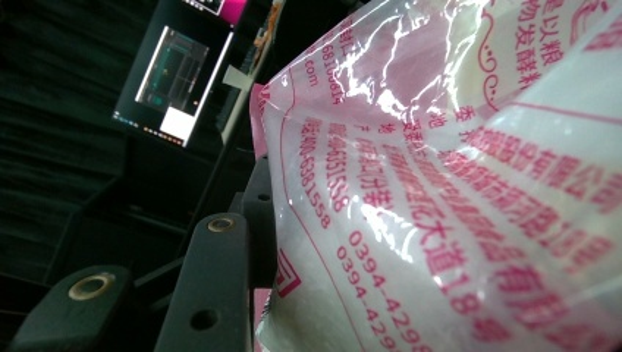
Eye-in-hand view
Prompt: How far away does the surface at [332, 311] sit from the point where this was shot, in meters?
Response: 0.070

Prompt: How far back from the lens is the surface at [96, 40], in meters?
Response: 1.564

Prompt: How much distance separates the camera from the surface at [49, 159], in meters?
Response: 1.666

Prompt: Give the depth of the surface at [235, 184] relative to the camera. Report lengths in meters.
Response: 1.713

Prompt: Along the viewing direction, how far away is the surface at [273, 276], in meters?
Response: 0.084

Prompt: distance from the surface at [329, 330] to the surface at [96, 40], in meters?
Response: 1.969

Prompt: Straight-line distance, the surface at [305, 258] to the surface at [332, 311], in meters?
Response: 0.013

